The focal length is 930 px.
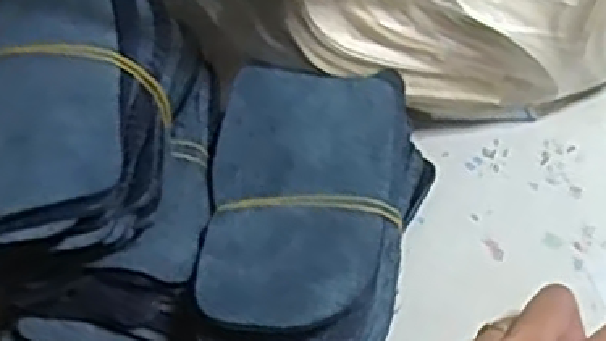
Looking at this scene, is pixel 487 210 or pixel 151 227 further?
pixel 487 210

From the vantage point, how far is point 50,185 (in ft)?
1.100

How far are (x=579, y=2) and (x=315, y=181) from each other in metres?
0.133

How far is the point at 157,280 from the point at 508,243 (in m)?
0.156

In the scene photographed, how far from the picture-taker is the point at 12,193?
1.096ft

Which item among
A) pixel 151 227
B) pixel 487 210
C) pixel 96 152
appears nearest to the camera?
pixel 96 152

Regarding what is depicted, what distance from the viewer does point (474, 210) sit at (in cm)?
43.0

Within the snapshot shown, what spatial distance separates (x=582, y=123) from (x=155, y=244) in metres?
0.215

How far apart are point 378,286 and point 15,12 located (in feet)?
0.615

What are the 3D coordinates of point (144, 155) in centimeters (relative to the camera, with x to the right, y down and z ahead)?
(-6.0, -0.5, 36.9)

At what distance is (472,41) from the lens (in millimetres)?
398

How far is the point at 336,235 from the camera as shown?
367 millimetres

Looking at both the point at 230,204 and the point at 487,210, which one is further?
the point at 487,210

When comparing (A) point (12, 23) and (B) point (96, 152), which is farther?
(A) point (12, 23)

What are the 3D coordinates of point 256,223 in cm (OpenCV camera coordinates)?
(-1.8, 2.2, 37.9)

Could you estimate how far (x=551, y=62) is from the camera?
1.327 ft

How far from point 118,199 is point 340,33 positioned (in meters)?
0.119

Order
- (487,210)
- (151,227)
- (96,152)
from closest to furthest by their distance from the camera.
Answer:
(96,152) < (151,227) < (487,210)

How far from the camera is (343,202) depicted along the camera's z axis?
377mm

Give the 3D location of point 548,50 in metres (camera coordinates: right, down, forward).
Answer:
(0.108, -0.053, 0.400)

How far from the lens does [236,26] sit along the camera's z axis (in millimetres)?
420

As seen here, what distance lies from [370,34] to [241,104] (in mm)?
65

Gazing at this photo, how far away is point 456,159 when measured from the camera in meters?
0.449
